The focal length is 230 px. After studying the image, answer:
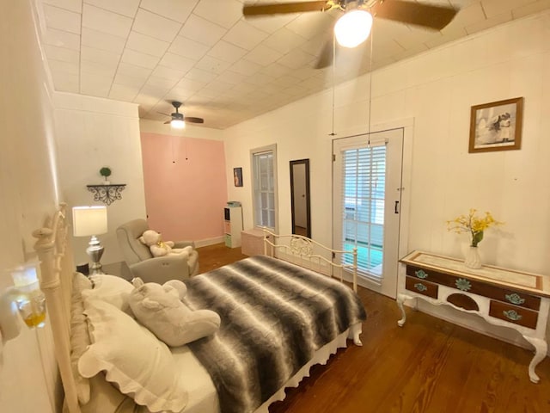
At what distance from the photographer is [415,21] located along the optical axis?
1523 mm

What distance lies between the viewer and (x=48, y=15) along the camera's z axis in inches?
63.7

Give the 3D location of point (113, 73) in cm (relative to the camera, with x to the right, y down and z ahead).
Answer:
(-172, -142, 251)

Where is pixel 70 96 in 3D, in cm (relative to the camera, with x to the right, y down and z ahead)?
(-262, -140, 300)

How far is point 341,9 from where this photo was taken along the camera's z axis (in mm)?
1479

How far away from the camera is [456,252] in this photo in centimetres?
226

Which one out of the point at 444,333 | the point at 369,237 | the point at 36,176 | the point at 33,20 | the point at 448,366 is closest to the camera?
the point at 36,176

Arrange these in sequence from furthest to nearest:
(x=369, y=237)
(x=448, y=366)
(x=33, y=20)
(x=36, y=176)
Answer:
(x=369, y=237), (x=448, y=366), (x=33, y=20), (x=36, y=176)

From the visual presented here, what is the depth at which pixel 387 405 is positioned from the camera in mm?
1492

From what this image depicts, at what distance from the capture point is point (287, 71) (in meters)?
2.61

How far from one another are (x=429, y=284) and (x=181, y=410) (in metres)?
2.06

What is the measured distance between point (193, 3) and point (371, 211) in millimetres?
2552

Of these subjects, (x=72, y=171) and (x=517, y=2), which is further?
(x=72, y=171)

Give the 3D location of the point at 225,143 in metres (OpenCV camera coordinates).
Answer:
(-1.11, -1.42, 5.28)

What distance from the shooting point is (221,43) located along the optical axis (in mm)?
2016

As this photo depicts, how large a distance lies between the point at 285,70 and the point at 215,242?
12.6ft

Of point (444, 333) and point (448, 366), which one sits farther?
point (444, 333)

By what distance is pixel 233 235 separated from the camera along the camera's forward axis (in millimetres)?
4957

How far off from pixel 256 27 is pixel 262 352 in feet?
7.41

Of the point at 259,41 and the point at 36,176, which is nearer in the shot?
the point at 36,176

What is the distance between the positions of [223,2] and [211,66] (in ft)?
2.97

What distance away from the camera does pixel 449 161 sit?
2234 millimetres

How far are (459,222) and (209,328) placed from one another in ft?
7.48
